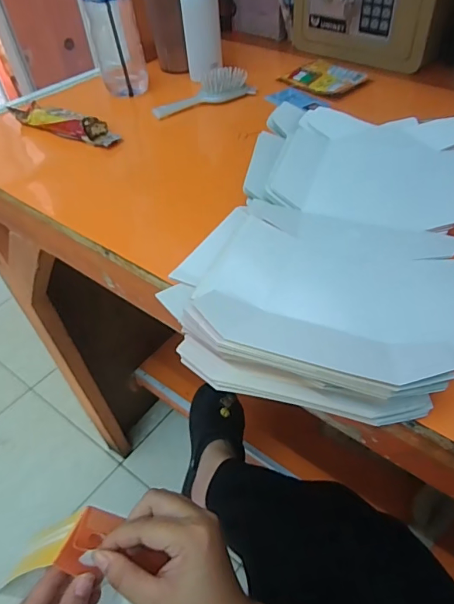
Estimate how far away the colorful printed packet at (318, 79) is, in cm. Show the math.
Edges: (279, 79), (368, 80)
True span across the line of sight ≈ 13.5 cm
Span in pixels = √((368 − 279)² + (80 − 79)²) = 89 px
Focal length ≈ 440 px
Distance = focal length × true span ÷ span in pixels = 440 × 13.5 ÷ 89 = 66.7 cm
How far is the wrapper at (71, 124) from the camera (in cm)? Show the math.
Edges: (7, 107), (121, 138)
True span across the line of sight ≈ 15.3 cm
Span in pixels = √((121 − 7)² + (138 − 107)²) = 118 px
Distance = focal length × true span ÷ span in pixels = 440 × 15.3 ÷ 118 = 57.1 cm
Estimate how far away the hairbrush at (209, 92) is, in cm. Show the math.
Edges: (152, 113), (252, 87)
True span across the line of sight ≈ 14.6 cm
Span in pixels = √((252 − 152)² + (113 − 87)²) = 103 px
Distance = focal length × true span ÷ span in pixels = 440 × 14.6 ÷ 103 = 62.4 cm
